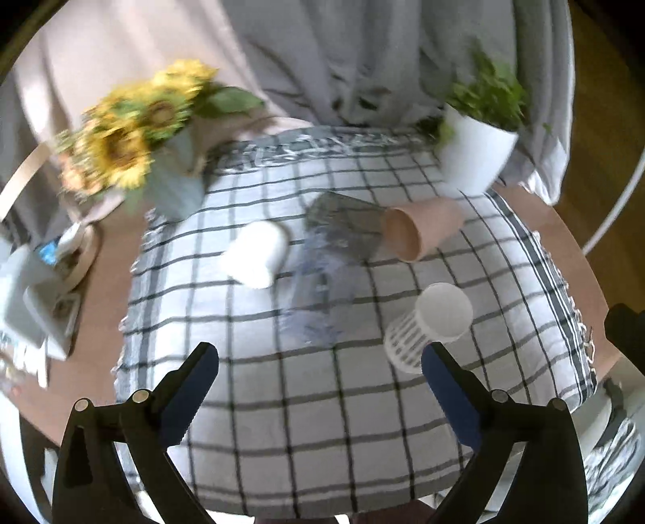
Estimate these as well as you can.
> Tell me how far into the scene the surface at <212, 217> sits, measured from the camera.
39.4 cm.
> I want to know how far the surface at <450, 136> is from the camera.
30.5 cm.
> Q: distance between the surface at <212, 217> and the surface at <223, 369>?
26.0 cm.
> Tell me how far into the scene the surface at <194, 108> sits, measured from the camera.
32.7 cm.
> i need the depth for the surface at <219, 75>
30.9 cm.
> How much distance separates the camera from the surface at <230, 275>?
32.5 cm.
